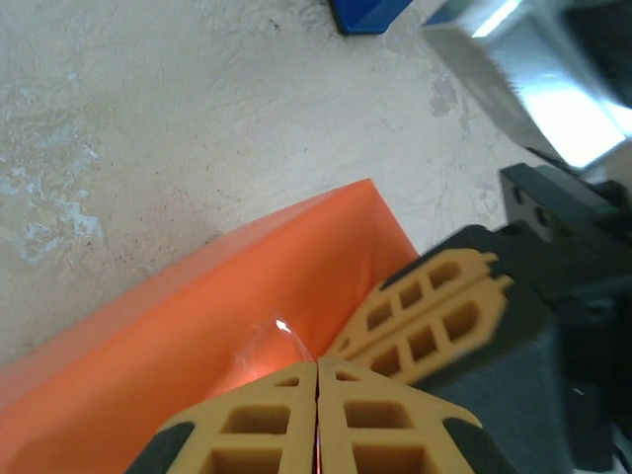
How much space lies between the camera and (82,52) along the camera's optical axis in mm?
233

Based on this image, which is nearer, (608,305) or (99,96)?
(608,305)

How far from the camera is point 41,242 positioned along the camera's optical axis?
0.21 metres

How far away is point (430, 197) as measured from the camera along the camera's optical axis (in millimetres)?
403

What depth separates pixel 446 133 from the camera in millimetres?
433

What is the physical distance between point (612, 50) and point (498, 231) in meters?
0.06

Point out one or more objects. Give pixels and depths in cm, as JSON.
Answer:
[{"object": "paper", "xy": [197, 326], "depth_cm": 10.1}]

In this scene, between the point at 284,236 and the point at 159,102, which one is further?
the point at 159,102

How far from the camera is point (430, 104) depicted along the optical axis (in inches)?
16.62

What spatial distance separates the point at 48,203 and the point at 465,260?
22.0 cm

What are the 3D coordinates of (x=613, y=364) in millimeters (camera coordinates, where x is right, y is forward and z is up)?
(70, 88, -30)

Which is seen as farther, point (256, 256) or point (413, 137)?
point (413, 137)

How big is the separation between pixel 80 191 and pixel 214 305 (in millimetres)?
168

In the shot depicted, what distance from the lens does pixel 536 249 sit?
9.8cm

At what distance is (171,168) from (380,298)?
0.19 meters

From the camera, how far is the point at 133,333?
0.09 metres

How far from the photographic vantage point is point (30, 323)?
0.20 metres

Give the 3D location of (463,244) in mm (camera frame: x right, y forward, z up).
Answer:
(46, 117, -3)
